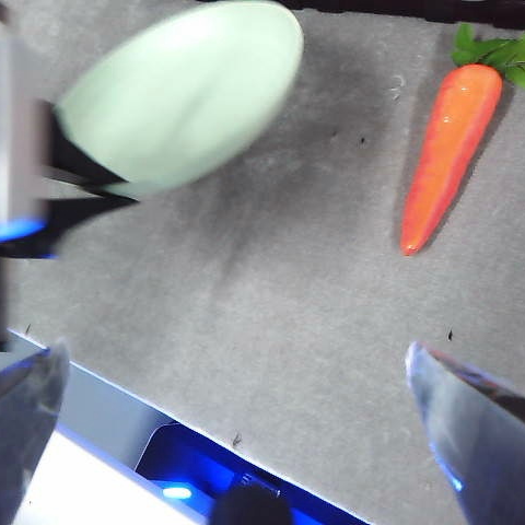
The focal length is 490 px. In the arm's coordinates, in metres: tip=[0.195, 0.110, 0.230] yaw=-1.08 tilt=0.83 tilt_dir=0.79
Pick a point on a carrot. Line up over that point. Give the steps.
Carrot: pixel (447, 153)
Spot straight below the gripper: (339, 428)
Error right in the picture ≈ 0.089 m
Error up in the picture ≈ 0.173 m
Picture right, in the arm's axes = (cos(yaw), sin(yaw)) = (cos(-1.08), sin(-1.08)) = (0.471, -0.882)
Picture up, in the arm's axes = (-sin(yaw), cos(yaw)) = (0.882, 0.471)
Move = error right × picture right + error up × picture up = 0.089 × (0.471, -0.882) + 0.173 × (0.882, 0.471) = (0.195, 0.003) m
Target = tip + move = (0.195, 0.110) + (0.195, 0.003) = (0.390, 0.113) m
Length of the move = √(0.195² + 0.003²) = 0.195 m
Lined up to begin with (within 0.02 m)? 0.195 ≥ 0.02, so no
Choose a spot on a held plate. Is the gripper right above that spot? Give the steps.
Held plate: pixel (185, 89)
Spot straight below the gripper: (339, 428)
Error right in the picture ≈ -0.088 m
Error up in the picture ≈ 0.235 m
Picture right, in the arm's axes = (cos(yaw), sin(yaw)) = (cos(-1.08), sin(-1.08)) = (0.471, -0.882)
Picture up, in the arm's axes = (-sin(yaw), cos(yaw)) = (0.882, 0.471)
Move = error right × picture right + error up × picture up = -0.088 × (0.471, -0.882) + 0.235 × (0.882, 0.471) = (0.166, 0.188) m
Target = tip + move = (0.195, 0.110) + (0.166, 0.188) = (0.361, 0.298) m
Length of the move = √(0.166² + 0.188²) = 0.251 m
Lined up (within 0.02 m)? 0.251 ≥ 0.02, so no
